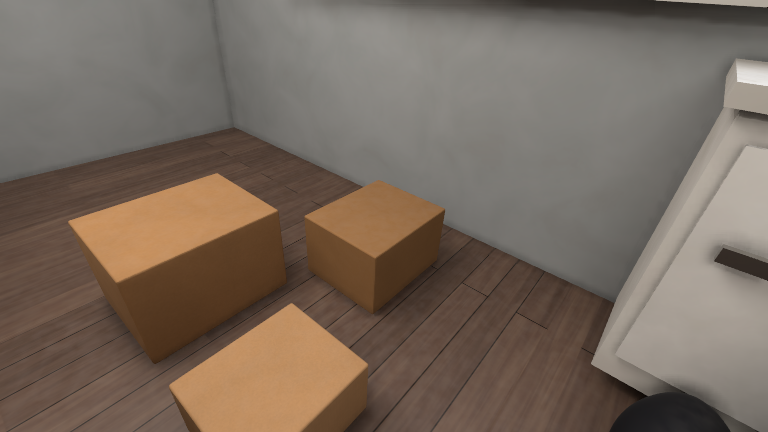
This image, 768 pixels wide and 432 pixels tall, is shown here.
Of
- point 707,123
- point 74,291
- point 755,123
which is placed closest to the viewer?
point 755,123

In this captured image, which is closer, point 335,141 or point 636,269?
point 636,269

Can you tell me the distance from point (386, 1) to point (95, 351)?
188.2 centimetres

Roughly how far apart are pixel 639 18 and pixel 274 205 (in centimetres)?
184.7

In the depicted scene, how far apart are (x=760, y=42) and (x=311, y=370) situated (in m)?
1.572

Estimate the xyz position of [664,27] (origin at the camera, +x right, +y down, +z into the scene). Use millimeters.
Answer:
(891, -599, 1144)

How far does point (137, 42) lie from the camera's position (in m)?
2.410

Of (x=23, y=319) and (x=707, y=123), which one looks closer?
(x=707, y=123)

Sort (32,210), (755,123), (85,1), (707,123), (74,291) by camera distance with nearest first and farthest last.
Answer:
(755,123), (707,123), (74,291), (32,210), (85,1)

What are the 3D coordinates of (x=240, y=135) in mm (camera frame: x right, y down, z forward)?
(-1202, -674, 3017)

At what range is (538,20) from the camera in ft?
4.462

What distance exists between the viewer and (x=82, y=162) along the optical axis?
7.976 ft

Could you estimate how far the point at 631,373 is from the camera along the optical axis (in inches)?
45.00

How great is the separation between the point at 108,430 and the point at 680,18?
210.9 centimetres

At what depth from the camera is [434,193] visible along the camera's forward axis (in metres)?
2.007

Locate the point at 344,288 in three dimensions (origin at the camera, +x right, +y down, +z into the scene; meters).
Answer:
(-0.166, 0.305, 1.513)

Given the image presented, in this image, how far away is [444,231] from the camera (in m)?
1.987

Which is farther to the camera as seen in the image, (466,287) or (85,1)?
(85,1)

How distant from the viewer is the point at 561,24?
1.318 meters

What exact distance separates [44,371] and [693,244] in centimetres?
195.1

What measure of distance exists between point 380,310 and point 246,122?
7.342 feet

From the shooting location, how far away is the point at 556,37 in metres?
1.344

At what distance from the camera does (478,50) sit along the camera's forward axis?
1548 millimetres
